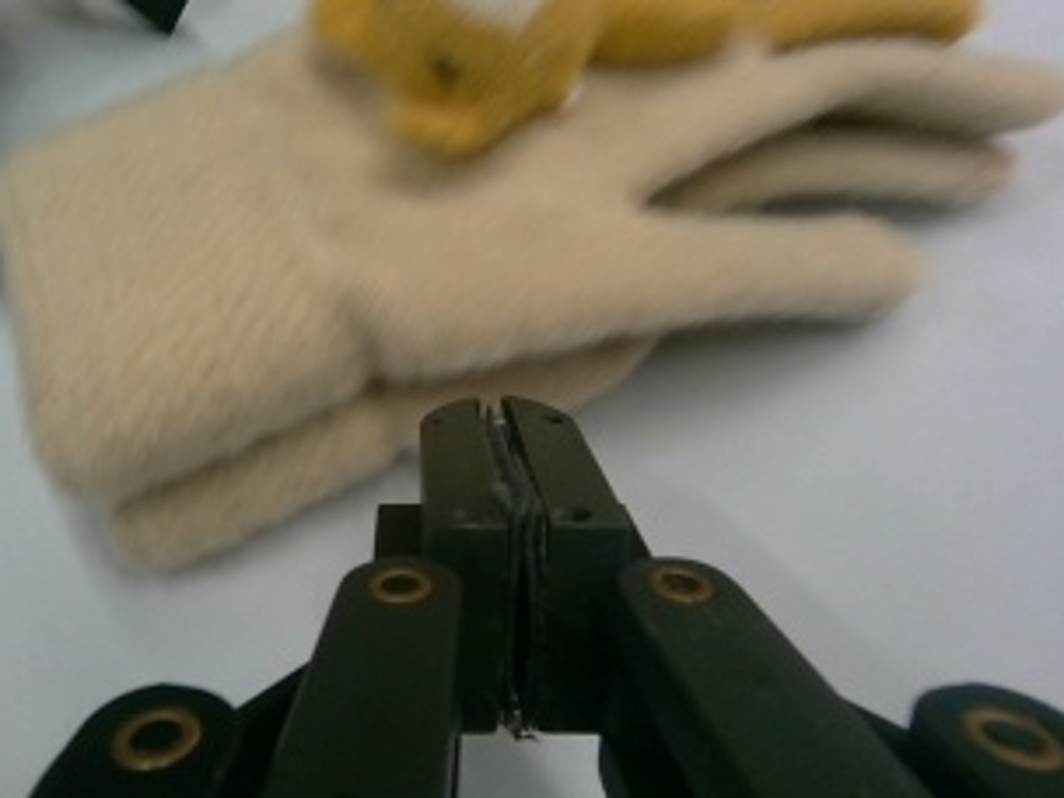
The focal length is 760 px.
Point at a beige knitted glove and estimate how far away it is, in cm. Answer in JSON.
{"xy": [285, 281], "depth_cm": 12.4}
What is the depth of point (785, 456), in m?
0.138
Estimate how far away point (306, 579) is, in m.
0.138
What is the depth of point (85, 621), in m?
0.139
